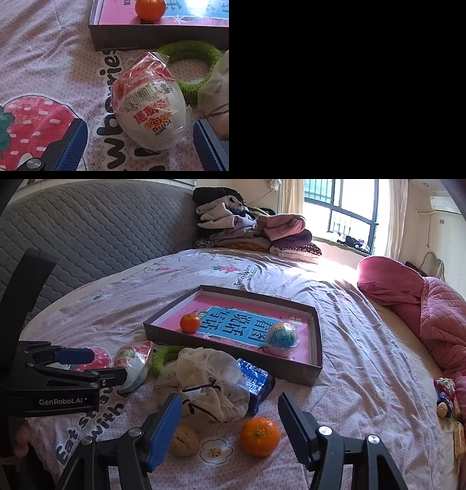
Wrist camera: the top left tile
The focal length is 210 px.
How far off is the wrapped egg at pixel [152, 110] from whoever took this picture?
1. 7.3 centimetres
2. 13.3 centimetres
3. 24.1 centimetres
2
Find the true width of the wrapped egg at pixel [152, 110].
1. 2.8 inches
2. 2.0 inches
2
